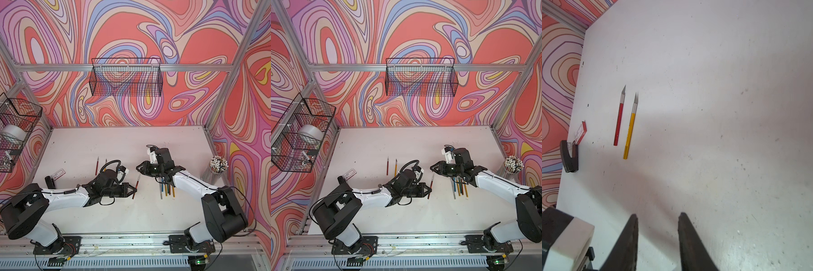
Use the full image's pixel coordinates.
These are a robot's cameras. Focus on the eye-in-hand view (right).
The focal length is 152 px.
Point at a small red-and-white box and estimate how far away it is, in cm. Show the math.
Pixel: (581, 132)
Endpoints: (575, 143), (585, 123)
Size in pixels = √((585 − 575)² + (143 − 123)²) = 22 px
Physical size ≈ 7.5 cm
Distance = focal length × physical size / size in pixels = 152 × 7.5 / 22 = 51.8 cm
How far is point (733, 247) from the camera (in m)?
0.175
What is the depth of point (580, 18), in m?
0.607
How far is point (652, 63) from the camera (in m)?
0.315
